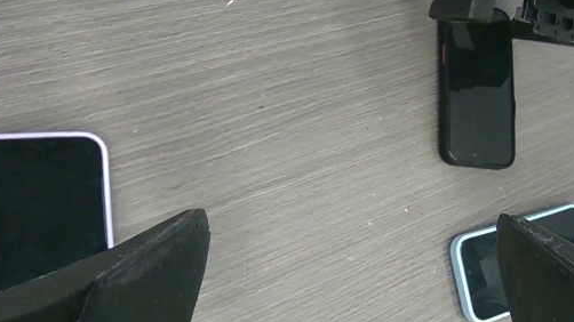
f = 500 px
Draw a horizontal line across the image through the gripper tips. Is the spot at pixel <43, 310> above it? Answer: no
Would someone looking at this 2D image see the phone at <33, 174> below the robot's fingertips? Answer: no
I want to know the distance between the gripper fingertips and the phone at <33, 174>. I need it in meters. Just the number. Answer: 0.242
